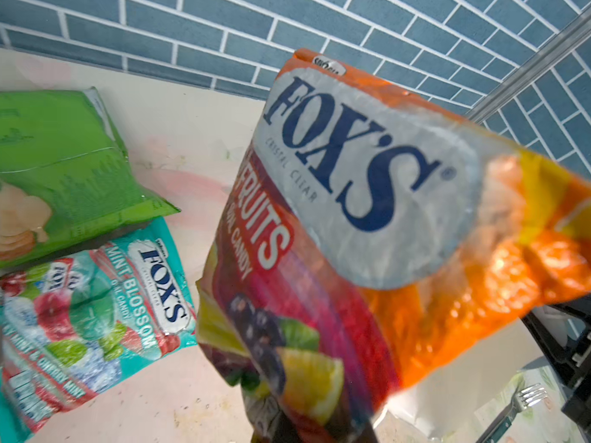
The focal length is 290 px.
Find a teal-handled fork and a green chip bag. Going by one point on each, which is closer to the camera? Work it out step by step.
Teal-handled fork: pixel (517, 405), depth ≈ 48.8 cm
Green chip bag: pixel (9, 169), depth ≈ 22.8 cm
Compare the depths: 22.8 < 48.8
Closer: green chip bag
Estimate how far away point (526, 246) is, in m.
0.051
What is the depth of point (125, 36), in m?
0.376
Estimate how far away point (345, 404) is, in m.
0.061
